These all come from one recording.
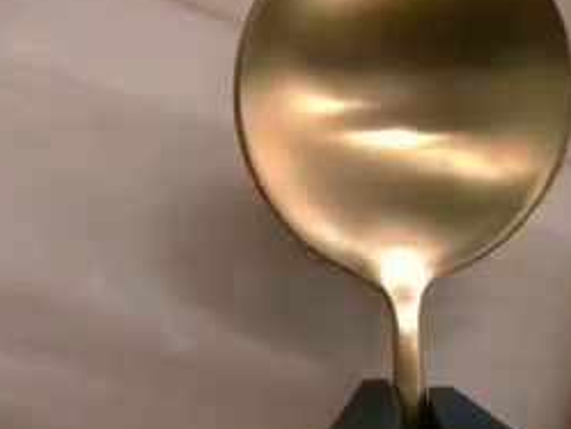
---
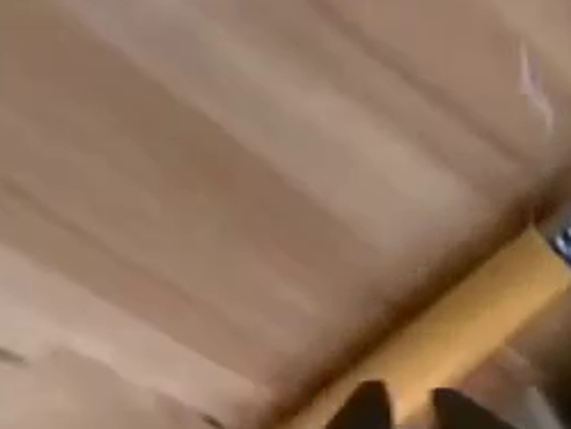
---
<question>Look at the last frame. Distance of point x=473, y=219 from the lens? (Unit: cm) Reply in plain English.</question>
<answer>Close to 11.3 centimeters.</answer>
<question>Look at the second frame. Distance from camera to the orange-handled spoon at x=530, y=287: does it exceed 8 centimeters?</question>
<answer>Yes.</answer>
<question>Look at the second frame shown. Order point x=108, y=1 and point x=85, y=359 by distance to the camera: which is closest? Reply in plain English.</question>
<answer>Point x=108, y=1 is the nearer one.</answer>
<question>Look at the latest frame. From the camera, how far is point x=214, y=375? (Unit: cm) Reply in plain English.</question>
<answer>Maybe 12.4 centimeters.</answer>
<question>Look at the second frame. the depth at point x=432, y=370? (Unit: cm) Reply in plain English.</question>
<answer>12.2 centimeters from the camera.</answer>
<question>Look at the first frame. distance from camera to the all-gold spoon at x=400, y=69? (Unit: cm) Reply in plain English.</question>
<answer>Approximately 10.8 centimeters.</answer>
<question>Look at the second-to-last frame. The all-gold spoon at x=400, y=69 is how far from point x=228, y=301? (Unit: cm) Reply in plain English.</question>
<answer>Close to 4.5 centimeters.</answer>
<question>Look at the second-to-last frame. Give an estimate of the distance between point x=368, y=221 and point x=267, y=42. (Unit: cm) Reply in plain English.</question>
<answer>Looks like 2.9 centimeters.</answer>
